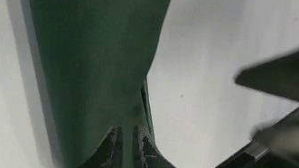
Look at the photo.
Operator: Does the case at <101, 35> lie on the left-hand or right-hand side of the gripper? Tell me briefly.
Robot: Left, that's it.
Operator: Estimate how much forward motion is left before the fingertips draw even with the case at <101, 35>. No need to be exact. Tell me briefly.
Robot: Around 56 millimeters forward.
